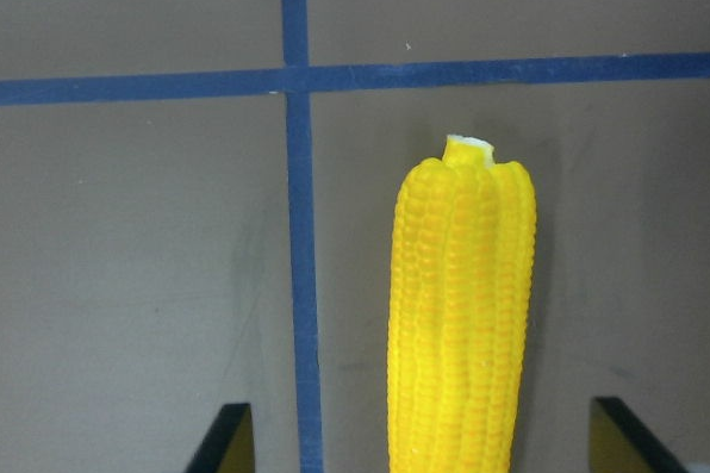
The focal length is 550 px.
Q: Which horizontal and vertical shift centers the end effector on the corn near column 465, row 209? I need it in inches.
A: 0.6 right, 2.3 up
Q: find the forward offset of the corn near column 465, row 209 from the fingertips along the gripper's axis
I need it in inches. Number only.
A: 0.9
